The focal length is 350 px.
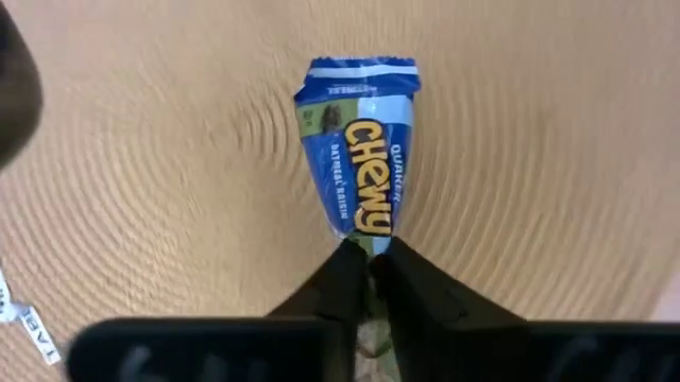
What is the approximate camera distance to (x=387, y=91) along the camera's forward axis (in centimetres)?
8.8

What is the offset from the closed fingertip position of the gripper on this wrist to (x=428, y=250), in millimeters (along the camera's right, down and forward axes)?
(24, 3, 27)

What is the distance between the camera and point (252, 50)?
13.6 centimetres

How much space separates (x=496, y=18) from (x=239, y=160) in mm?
112

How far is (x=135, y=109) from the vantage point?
0.470 feet

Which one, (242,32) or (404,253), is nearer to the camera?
(404,253)

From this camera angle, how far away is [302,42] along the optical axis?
5.25 inches

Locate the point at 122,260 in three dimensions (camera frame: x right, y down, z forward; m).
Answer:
(-0.098, 0.029, 0.152)

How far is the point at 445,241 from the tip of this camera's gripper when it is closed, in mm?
40

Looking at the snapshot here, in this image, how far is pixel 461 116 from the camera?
13.0 cm

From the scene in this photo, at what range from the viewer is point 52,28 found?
0.143 m

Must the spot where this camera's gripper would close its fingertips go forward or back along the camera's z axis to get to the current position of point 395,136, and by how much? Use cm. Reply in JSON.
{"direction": "back", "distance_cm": 2.2}

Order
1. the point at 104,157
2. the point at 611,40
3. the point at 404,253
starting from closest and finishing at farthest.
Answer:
1. the point at 404,253
2. the point at 611,40
3. the point at 104,157

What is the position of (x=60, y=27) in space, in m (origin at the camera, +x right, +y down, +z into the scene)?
(-0.118, -0.070, 0.143)

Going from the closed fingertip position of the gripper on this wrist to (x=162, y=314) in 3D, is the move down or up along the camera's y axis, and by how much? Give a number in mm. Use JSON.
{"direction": "down", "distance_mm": 35}

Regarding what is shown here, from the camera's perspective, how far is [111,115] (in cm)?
14.5

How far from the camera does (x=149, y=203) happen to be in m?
0.147

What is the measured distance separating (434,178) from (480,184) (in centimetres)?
1.8

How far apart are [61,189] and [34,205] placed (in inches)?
0.62

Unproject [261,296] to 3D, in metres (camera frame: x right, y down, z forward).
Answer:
(-0.034, 0.044, 0.147)

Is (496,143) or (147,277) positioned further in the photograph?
(147,277)

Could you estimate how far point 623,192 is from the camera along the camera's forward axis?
127 millimetres

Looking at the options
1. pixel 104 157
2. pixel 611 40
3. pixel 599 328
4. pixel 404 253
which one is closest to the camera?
pixel 599 328

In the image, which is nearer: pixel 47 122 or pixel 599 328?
pixel 599 328

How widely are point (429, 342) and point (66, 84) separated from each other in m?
0.174

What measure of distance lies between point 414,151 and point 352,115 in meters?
0.052

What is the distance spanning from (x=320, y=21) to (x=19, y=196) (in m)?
0.154
